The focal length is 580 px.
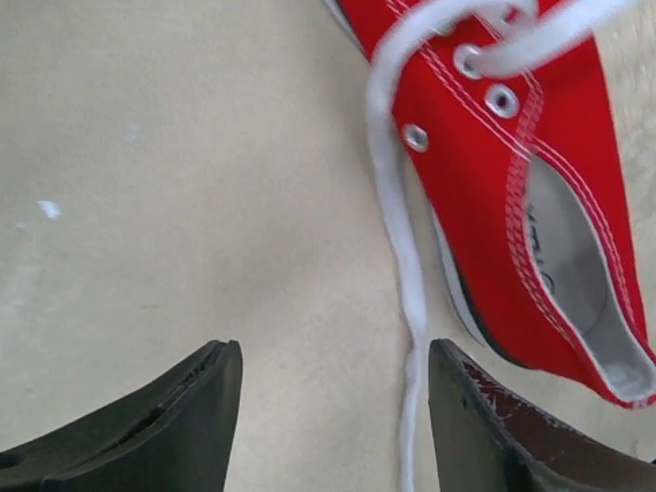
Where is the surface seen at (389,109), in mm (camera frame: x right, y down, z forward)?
(20, -42, 180)

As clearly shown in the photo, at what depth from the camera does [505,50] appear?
163mm

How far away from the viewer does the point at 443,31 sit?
0.165 m

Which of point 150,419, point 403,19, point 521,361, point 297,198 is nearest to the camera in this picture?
point 150,419

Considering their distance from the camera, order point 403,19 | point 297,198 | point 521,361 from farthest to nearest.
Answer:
point 297,198 > point 521,361 > point 403,19

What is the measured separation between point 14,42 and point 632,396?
0.729 ft

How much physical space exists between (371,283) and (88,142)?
0.111m

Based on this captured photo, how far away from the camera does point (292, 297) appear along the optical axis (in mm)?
218

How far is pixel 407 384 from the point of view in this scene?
230 mm

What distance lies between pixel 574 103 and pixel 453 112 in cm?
4.5

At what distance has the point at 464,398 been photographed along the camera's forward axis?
0.099 m

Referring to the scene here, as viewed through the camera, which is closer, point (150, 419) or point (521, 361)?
point (150, 419)

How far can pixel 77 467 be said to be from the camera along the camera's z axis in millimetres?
70

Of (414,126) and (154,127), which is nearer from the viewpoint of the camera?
(414,126)

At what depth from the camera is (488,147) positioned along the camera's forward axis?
168 millimetres

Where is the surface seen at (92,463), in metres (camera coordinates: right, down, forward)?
(-0.029, 0.027, 0.072)

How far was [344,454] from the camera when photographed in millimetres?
228

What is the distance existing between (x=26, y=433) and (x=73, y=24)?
0.461ft

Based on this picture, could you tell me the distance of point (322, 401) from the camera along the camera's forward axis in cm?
22.4

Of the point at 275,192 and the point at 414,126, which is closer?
the point at 414,126

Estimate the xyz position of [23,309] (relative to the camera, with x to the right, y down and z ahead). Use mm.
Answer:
(-104, 22, 203)

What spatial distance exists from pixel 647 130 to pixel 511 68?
0.355 feet

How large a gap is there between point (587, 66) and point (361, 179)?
86 millimetres
